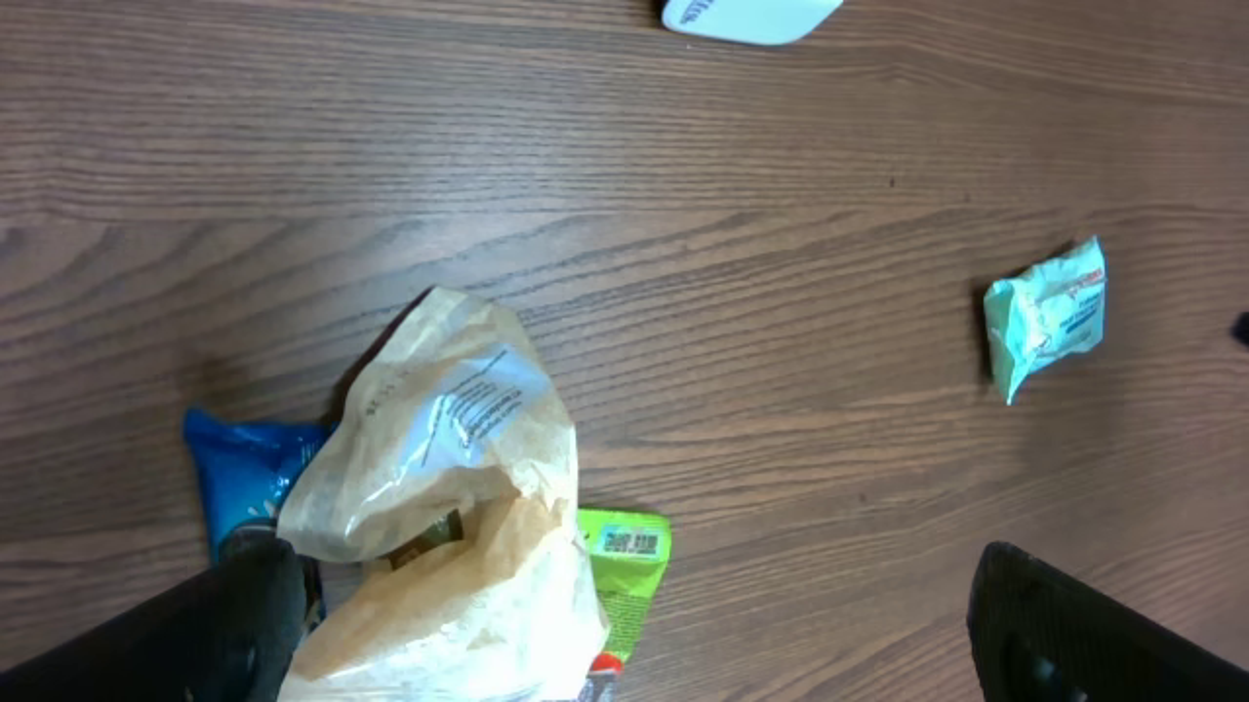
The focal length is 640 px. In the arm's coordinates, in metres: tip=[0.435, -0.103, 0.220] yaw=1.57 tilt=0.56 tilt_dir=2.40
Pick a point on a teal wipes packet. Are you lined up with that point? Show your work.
Teal wipes packet: at (1047, 303)
Spot straight below the gripper: (464, 422)
Gap right in the image ≈ 0.390 m
Gap up in the image ≈ 0.053 m
Image right, in the arm's axes = (cos(yaw), sin(yaw)) = (cos(1.57), sin(1.57)) = (0.001, 1.000)
Image up, in the arm's axes = (-sin(yaw), cos(yaw)) = (-1.000, 0.001)
Move = gap right × image right + gap up × image up = 0.390 × (0.001, 1.000) + 0.053 × (-1.000, 0.001) = (-0.053, 0.390) m
Target = tip + move = (0.435, -0.103) + (-0.053, 0.390) = (0.382, 0.287) m
Distance to move = √((-0.053)² + 0.390²) = 0.394 m
Lined up (within 0.02 m)? 0.394 ≥ 0.02, so no
